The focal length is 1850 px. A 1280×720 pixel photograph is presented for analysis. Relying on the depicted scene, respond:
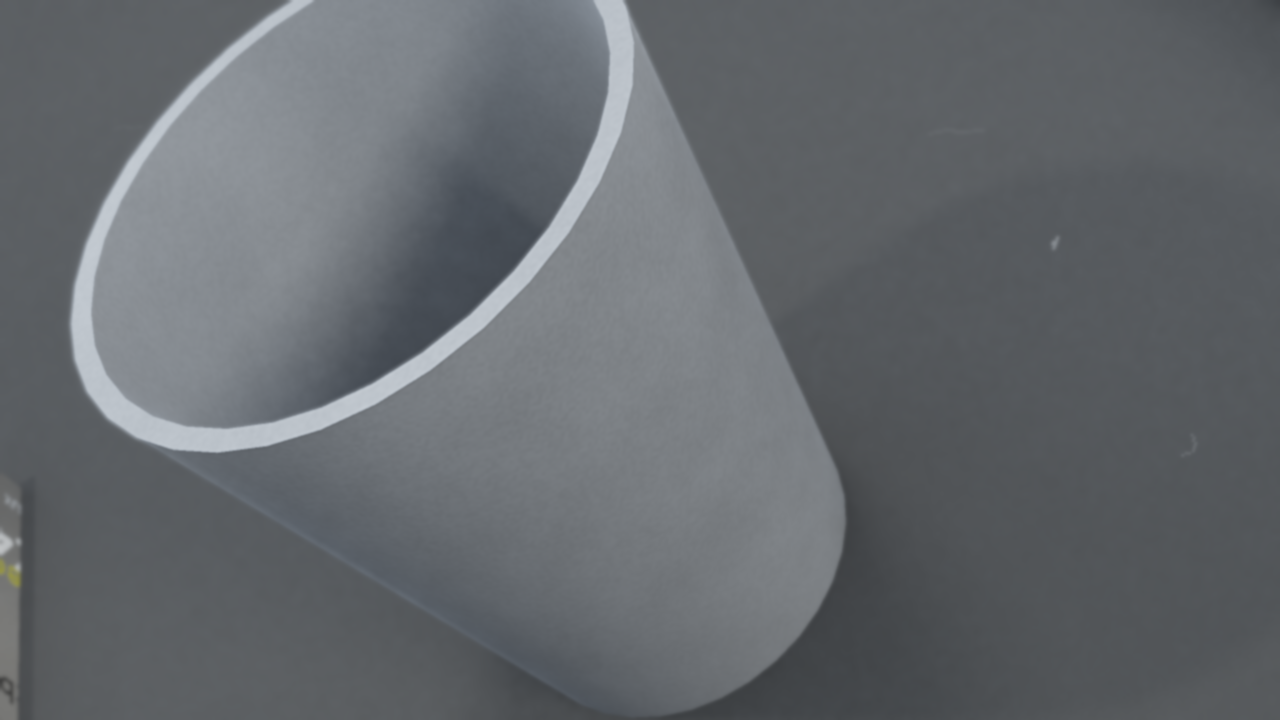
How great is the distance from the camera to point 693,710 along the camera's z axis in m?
0.27

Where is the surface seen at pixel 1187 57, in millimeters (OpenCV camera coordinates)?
(88, -48, 297)

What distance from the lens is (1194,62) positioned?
29.5 centimetres

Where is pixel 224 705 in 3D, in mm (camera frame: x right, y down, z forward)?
(-70, 58, 313)

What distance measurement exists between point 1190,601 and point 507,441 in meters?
0.10

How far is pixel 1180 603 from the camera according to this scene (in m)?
0.24

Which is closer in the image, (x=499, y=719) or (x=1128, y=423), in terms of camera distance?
(x=1128, y=423)

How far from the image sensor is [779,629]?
26.2 centimetres

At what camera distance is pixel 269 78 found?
251mm

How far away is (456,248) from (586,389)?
72 mm

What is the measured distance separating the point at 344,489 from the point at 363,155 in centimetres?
7.0

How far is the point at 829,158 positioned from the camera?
0.32m

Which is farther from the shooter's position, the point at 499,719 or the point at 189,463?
the point at 499,719

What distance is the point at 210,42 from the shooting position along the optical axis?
0.44 m

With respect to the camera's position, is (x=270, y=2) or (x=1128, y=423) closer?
(x=1128, y=423)

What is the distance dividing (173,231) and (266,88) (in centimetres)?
2.3

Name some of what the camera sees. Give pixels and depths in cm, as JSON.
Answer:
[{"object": "cup", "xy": [542, 424], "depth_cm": 20.8}]

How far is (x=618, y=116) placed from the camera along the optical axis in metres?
0.20
